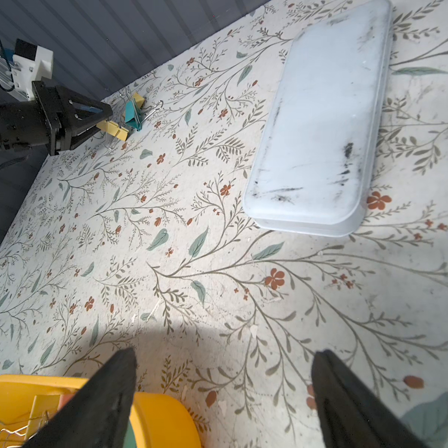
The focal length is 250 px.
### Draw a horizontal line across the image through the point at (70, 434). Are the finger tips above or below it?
In the image, the finger tips are above the point at (70, 434).

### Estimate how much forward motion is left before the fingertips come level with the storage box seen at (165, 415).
The storage box seen at (165, 415) is 2.6 cm ahead.

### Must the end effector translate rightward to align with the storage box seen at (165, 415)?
no

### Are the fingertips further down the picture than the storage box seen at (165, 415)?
No.

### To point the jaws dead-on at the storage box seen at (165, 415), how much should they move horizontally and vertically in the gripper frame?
The in-plane displacement from the gripper axis to the storage box seen at (165, 415) amounts to 3.8 cm left and 8.4 cm down.

